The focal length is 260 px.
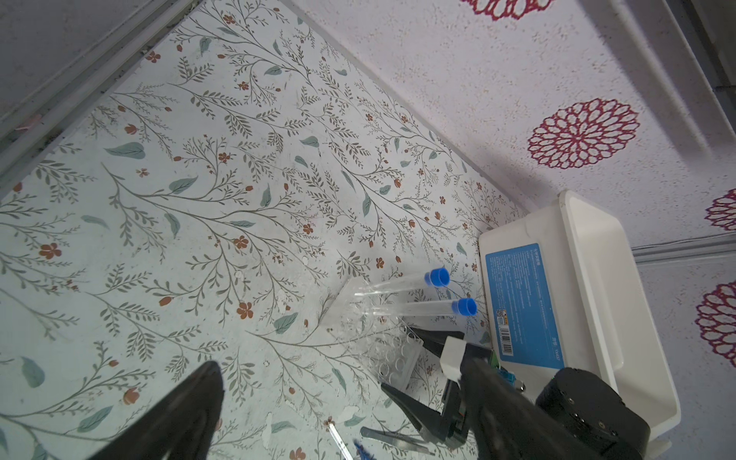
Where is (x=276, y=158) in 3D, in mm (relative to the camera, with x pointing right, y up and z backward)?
(-99, 93, -368)

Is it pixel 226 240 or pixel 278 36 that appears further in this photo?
pixel 278 36

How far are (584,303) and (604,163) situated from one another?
15.22 inches

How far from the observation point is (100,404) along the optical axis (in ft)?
0.738

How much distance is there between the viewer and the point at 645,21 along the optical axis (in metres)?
0.372

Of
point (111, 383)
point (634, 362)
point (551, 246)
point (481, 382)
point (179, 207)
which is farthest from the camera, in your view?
point (634, 362)

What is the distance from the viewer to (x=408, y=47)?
1.616 feet

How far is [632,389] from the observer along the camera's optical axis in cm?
44.9

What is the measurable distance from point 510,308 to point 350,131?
0.410 meters

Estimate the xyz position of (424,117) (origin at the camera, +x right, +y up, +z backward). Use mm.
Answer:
(181, 240, -597)

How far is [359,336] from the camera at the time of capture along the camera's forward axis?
0.360m

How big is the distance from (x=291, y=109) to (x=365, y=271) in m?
0.261

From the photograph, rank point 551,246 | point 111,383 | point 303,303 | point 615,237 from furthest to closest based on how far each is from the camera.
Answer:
point 615,237 > point 551,246 > point 303,303 > point 111,383

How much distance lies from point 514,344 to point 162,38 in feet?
2.252

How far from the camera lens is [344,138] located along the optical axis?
0.438 meters

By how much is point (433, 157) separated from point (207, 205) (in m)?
0.440

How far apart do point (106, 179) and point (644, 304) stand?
0.822m

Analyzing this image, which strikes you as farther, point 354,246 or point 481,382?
point 354,246

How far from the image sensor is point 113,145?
0.278 meters

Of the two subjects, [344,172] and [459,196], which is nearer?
[344,172]

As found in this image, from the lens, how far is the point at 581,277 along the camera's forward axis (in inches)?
14.36

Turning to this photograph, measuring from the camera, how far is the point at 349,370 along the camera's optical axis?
1.121ft

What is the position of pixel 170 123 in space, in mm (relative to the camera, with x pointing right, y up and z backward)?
(-212, 118, -312)
